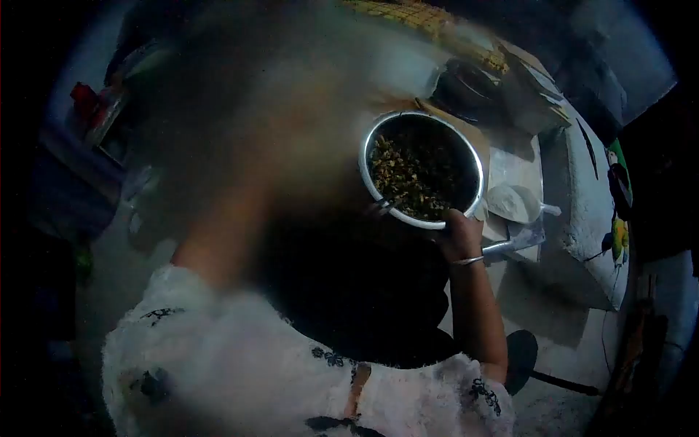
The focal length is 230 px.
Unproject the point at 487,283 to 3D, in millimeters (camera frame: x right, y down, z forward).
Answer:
(196, 94, 318)

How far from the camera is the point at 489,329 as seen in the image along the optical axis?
0.952ft

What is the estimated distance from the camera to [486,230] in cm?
50.1

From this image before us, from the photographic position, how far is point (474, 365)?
0.21 meters

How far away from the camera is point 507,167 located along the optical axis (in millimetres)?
579

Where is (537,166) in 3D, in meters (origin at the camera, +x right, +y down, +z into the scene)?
(0.607, -0.212, 0.610)

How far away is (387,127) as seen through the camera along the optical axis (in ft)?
1.56

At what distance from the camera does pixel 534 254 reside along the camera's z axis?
1.698 feet

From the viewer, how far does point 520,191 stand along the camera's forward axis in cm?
52.7

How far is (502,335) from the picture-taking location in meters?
0.29

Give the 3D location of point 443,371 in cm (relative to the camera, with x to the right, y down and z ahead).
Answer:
(8.7, 16.7, 20.6)

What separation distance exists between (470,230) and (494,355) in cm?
28.2

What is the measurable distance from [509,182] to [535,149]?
0.27 m

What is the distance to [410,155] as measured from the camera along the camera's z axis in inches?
18.55
